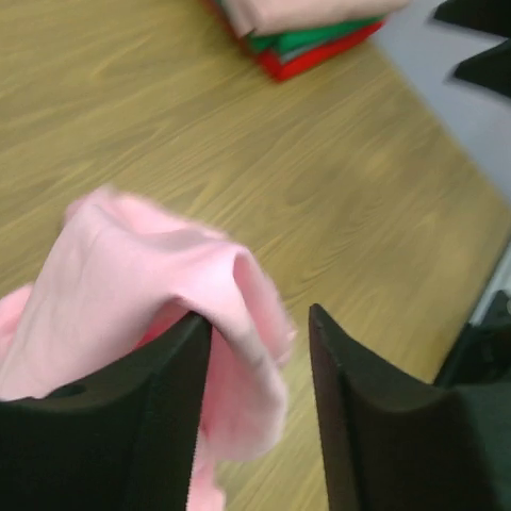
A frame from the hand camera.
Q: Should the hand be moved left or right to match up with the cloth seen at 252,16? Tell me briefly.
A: It's left for the cloth seen at 252,16.
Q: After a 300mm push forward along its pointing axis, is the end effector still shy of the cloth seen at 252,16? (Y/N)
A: Y
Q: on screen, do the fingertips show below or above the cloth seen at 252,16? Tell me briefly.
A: In the photo, the fingertips are below the cloth seen at 252,16.
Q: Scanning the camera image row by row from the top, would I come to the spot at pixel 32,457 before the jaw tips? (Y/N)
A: N.
